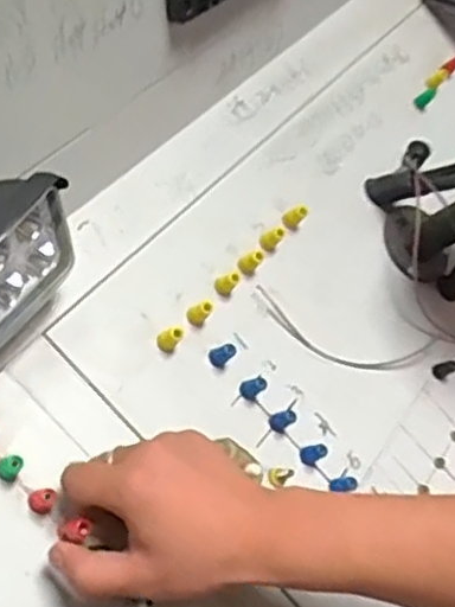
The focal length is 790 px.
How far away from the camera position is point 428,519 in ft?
1.447

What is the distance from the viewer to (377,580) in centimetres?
43.4

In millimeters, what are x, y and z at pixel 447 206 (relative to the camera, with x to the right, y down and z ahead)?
(184, -81, 669)

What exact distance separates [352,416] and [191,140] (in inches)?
9.79

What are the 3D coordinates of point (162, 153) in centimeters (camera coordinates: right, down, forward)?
(-4.9, -11.2, 59.5)

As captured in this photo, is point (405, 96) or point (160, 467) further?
point (405, 96)

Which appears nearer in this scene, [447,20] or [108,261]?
[108,261]

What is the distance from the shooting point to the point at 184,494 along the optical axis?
435 millimetres

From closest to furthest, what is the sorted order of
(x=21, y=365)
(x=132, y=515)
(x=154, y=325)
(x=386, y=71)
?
(x=132, y=515) → (x=21, y=365) → (x=154, y=325) → (x=386, y=71)

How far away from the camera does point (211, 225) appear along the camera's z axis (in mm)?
609

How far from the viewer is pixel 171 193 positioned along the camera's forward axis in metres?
0.597

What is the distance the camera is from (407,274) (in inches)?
27.71

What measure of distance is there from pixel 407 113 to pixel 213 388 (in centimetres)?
39.2

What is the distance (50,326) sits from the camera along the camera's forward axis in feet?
1.681

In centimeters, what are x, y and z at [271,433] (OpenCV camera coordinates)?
(3.2, 9.4, 57.1)

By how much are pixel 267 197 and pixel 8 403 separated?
27.5 centimetres

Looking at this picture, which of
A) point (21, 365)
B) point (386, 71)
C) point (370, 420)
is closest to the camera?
point (21, 365)

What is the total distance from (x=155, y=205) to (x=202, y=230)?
42 millimetres

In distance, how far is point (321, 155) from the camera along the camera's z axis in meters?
0.710

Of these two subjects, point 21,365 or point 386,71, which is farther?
point 386,71

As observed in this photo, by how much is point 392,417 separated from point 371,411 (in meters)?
0.021

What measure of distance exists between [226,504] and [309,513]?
4.8cm

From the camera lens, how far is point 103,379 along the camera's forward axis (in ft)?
1.708
